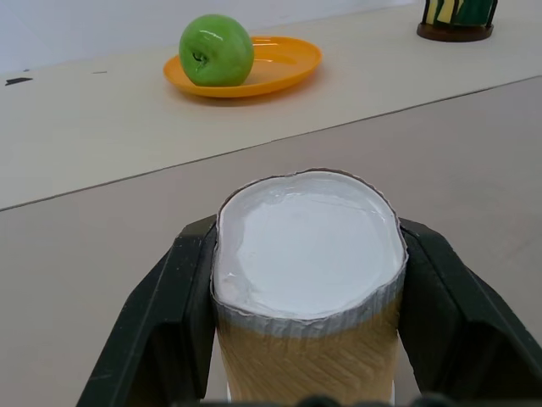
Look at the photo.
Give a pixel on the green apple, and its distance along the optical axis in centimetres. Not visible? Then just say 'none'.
<215, 49>, 32.9 centimetres
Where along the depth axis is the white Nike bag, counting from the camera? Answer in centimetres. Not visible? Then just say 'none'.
none
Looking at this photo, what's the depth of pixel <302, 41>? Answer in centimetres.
about 43.3 centimetres
